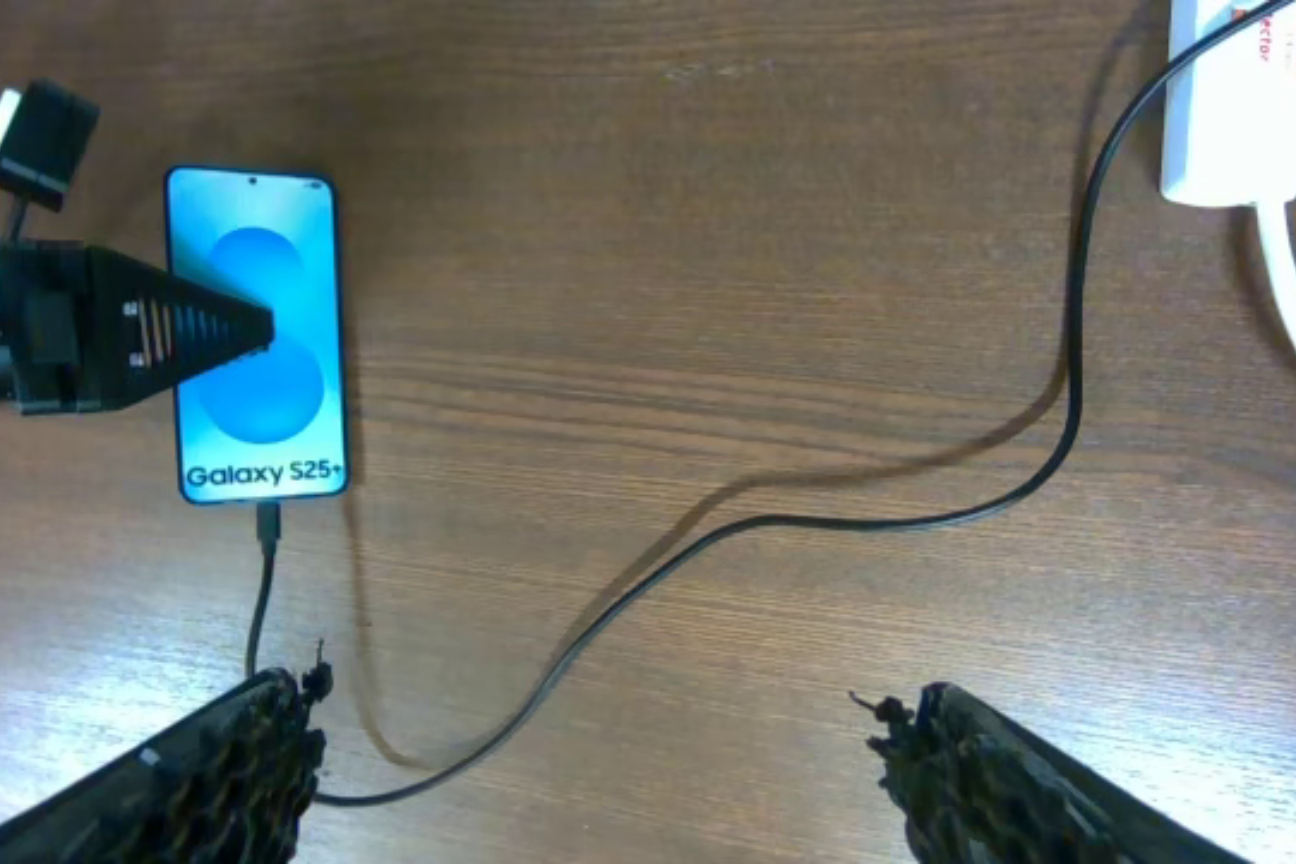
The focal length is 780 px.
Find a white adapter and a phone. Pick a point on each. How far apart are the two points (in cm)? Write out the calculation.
White adapter: at (1280, 97), depth ~ 27.5 cm
Phone: at (250, 219), depth ~ 38.3 cm
Gap in the image plane ~ 41.7 cm
Depth gap = 38.3 - 27.5 = 10.8 cm
Straight-line distance = sqrt(gap in the image plane**2 + depth gap**2) = sqrt(41.7**2 + 10.8**2) = 43.1 cm
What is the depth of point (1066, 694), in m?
0.318
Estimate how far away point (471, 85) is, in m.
0.383
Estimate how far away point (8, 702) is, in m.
0.456
